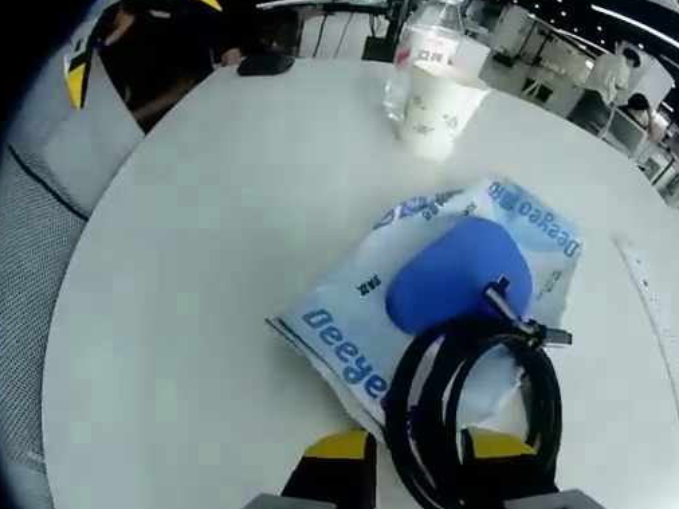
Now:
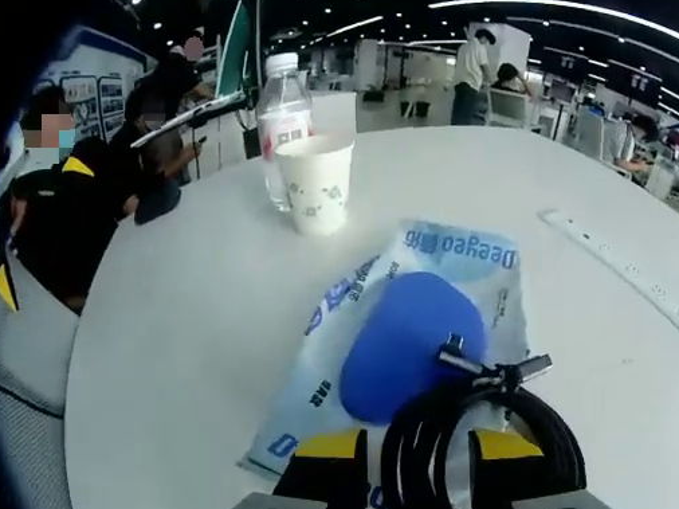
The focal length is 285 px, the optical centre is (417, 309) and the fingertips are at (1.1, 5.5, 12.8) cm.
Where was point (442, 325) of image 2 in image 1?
[496, 270]
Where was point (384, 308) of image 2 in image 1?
[451, 238]
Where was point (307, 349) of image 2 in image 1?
[370, 243]
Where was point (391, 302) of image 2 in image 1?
[458, 236]
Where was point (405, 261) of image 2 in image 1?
[483, 206]
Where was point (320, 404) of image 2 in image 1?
[365, 294]
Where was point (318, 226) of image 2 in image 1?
[422, 144]
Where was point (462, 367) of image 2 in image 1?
[501, 309]
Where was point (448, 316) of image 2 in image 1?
[504, 267]
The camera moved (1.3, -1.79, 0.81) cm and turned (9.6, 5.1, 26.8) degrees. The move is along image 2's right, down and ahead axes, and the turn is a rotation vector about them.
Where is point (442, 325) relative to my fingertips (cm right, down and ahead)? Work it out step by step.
Same point in image 1: (496, 270)
Lens distortion: too large to triangulate
Depth by eye ≈ 16.7 cm
Right of the camera = (x − centre x) × depth ÷ focal length = (442 − 417) × 16.7 ÷ 285 = 1.5 cm
Down from the camera = (y − centre y) × depth ÷ focal length = (325 − 309) × 16.7 ÷ 285 = 0.9 cm
Offset = (right, down, depth) − fingertips = (1.5, 0.9, 16.7) − (1.1, 5.5, 12.8) = (0.4, -4.6, 3.9) cm
Would the fingertips close on that exact spot? no
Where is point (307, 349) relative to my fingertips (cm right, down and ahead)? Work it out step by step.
Same point in image 1: (370, 243)
Lens distortion: too large to triangulate
Depth by eye ≈ 15.4 cm
Right of the camera ≈ -6.3 cm
Down from the camera ≈ 2.3 cm
Offset = (right, down, depth) − fingertips = (-6.3, 2.3, 15.4) − (1.1, 5.5, 12.8) = (-7.4, -3.2, 2.6) cm
Would the fingertips close on that exact spot? no
